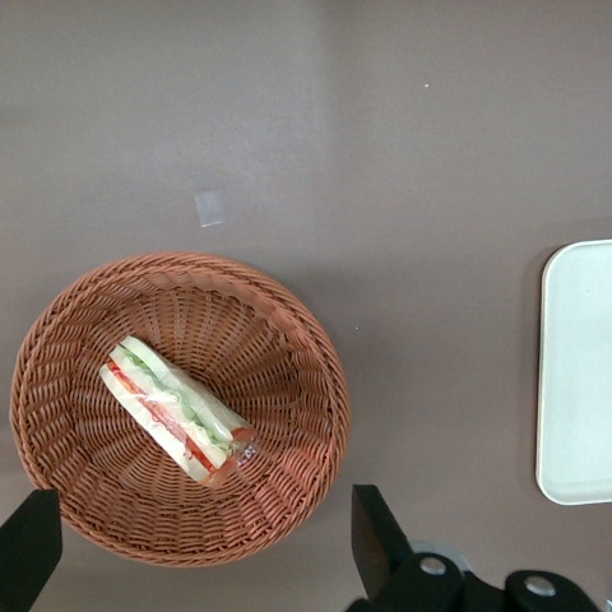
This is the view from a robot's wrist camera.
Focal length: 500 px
Prompt: The basket near x=70, y=371 never gets reached by a sideways scan starting at the image centre if the scan goes which way, left or right?
Response: right

Prompt: If the basket near x=70, y=371 gets towed away from the middle of the image, which side goes first, left or right?
Response: left

Prompt: Suppose you stand behind the camera facing the same way. Which shoulder, right or left, is the tray near x=594, y=384 farther from?
Response: left

